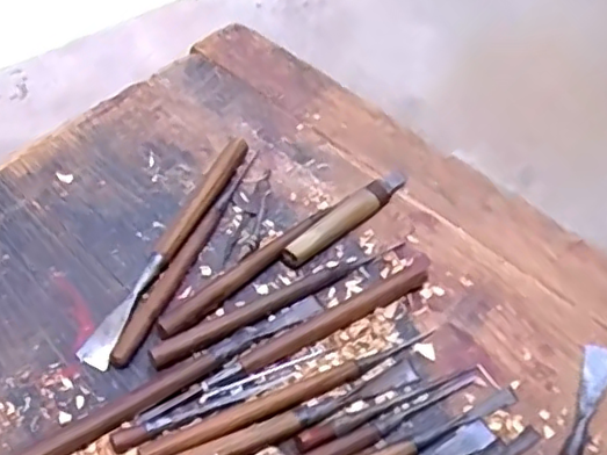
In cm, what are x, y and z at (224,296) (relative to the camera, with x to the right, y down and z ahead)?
(-6.4, 5.5, 57.4)

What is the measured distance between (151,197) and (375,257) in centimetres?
20.2

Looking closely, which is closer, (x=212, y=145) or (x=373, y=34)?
(x=212, y=145)

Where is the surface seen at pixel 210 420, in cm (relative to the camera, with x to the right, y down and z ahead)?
(-6.6, 13.7, 50.5)

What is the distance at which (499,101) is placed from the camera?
1.56 meters

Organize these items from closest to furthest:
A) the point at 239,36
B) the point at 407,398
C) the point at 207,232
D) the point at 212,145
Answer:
the point at 407,398
the point at 207,232
the point at 212,145
the point at 239,36

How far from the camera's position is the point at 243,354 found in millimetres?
544

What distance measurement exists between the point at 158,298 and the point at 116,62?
1.03 meters

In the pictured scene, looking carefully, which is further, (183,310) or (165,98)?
(165,98)

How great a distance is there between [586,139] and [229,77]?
39.64 inches

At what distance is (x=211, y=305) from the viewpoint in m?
0.57

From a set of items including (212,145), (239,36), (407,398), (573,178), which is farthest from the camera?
(573,178)

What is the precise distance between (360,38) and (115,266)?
111.3cm

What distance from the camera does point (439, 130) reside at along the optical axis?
1488 millimetres

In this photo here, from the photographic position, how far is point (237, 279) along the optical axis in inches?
23.00

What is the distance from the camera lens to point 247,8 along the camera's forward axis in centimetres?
163.8

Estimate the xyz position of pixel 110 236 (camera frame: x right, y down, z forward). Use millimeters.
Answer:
(-167, 7, 609)

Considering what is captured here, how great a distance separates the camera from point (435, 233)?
0.65 m

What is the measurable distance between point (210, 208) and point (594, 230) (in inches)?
38.44

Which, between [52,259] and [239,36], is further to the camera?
[239,36]

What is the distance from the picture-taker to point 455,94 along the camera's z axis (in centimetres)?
155.0

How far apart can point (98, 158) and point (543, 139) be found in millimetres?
1091

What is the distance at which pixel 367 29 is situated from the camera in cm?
161.4
